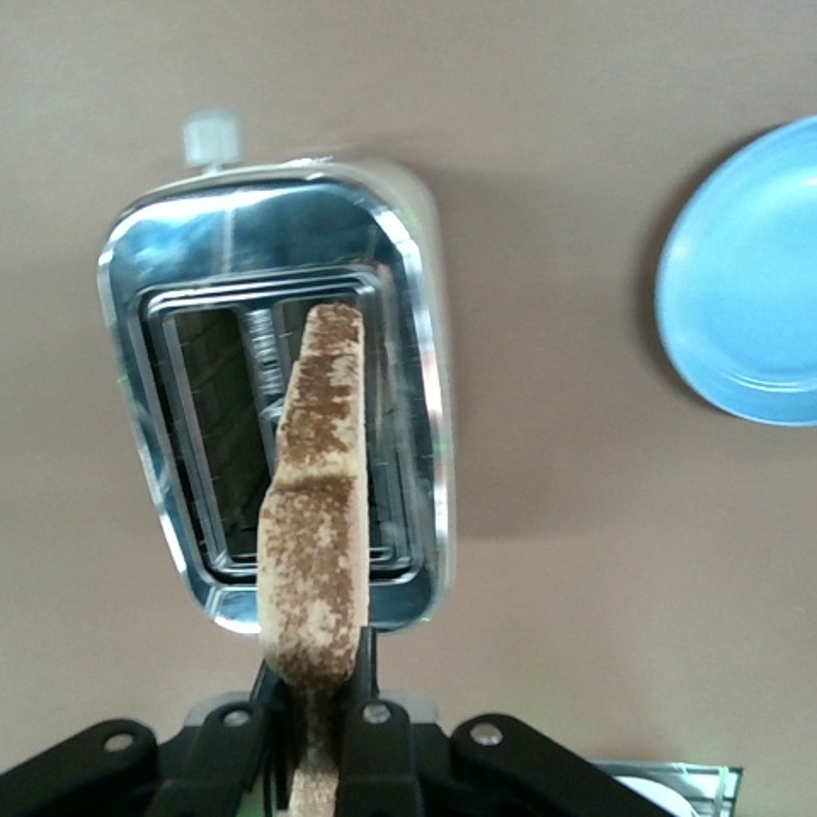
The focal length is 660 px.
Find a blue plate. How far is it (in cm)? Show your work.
Position in the image: (782, 264)
Edge pixels: (781, 128), (781, 422)
Apparent span = 422 − 128 = 294 px
Physical span ≈ 19.3 cm
Distance from the camera = focal length × physical span ÷ apparent span = 660 × 19.3 ÷ 294 = 43.3 cm
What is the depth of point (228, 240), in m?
0.286
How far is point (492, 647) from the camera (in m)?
0.586
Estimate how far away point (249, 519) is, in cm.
36.1
